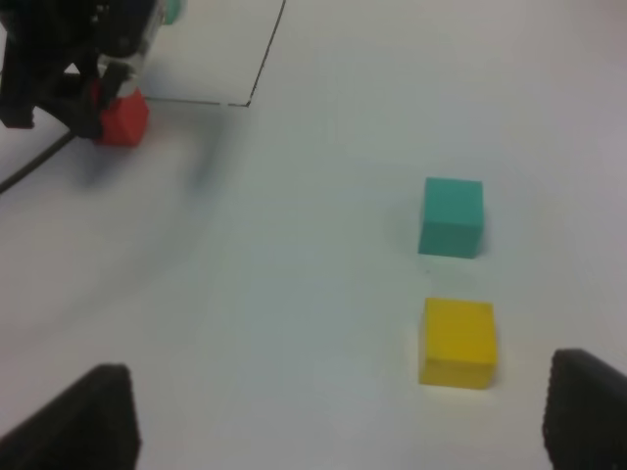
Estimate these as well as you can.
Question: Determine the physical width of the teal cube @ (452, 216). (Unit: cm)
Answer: 4.0 cm

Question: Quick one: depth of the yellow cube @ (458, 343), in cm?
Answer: 34.6 cm

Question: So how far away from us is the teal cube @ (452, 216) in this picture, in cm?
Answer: 40.3 cm

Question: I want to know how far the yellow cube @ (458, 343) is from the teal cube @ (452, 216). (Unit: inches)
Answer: 3.7 in

